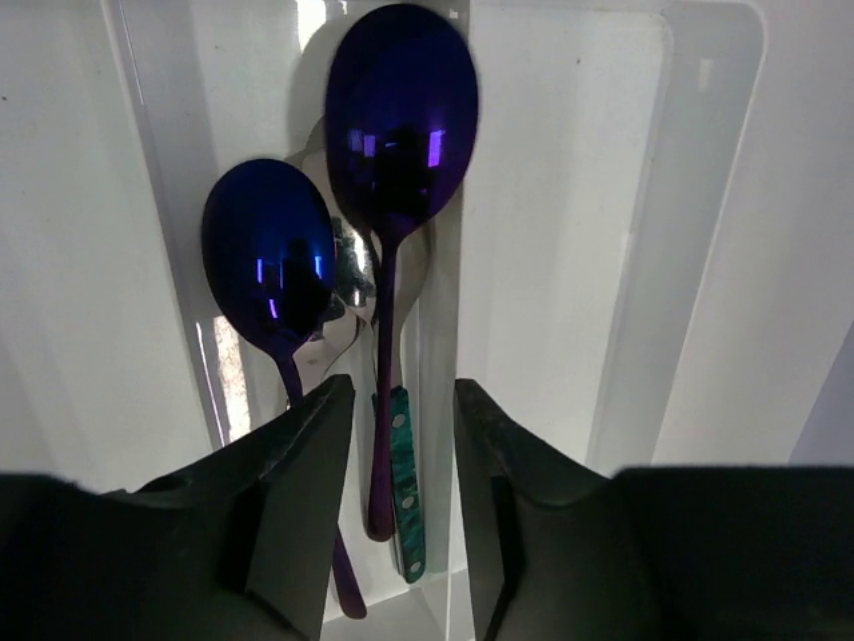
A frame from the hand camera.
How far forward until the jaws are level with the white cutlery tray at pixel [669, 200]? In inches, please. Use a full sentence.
Measured along the approach axis, the fingertips are short of the white cutlery tray at pixel [669, 200] by 4 inches.

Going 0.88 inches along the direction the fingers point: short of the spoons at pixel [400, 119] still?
Yes.

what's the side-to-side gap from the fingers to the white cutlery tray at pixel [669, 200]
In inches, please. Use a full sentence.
Lining my fingers up with the white cutlery tray at pixel [669, 200] takes a sideways move of 4 inches to the right.

